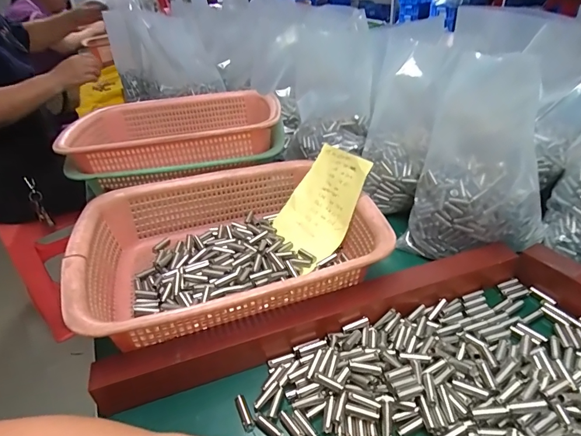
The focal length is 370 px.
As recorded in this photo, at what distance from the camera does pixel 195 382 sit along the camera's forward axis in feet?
1.023

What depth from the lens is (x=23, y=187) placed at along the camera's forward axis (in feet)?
3.238

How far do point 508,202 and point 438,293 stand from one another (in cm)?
11.2

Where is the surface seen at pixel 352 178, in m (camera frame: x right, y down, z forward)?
(0.070, -0.045, 0.422)

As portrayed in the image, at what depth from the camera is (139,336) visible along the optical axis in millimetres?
296

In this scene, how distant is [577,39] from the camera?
43.6 cm

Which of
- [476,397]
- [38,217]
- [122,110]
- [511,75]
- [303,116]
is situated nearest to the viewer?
[476,397]

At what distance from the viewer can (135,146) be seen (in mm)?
450

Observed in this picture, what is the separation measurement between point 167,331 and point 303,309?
4.54 inches

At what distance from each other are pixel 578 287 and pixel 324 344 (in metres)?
0.246

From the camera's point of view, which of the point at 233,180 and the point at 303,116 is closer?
the point at 233,180

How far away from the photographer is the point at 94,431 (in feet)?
0.784

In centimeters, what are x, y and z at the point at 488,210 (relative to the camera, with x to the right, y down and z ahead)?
(19.3, -0.7, 36.0)

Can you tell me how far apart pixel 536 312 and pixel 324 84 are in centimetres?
38.2

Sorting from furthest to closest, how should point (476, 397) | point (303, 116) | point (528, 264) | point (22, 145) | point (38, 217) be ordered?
point (38, 217) → point (22, 145) → point (303, 116) → point (528, 264) → point (476, 397)

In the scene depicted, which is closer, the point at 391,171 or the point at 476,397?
the point at 476,397

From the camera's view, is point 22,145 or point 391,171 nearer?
point 391,171

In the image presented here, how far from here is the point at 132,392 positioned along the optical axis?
28.9cm

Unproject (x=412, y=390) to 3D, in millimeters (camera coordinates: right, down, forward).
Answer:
(92, 130, 281)

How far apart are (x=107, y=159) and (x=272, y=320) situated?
299 millimetres

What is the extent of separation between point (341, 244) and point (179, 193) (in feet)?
0.679

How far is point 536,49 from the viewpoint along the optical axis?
1.387 feet

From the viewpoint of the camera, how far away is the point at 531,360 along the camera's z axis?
0.303 meters
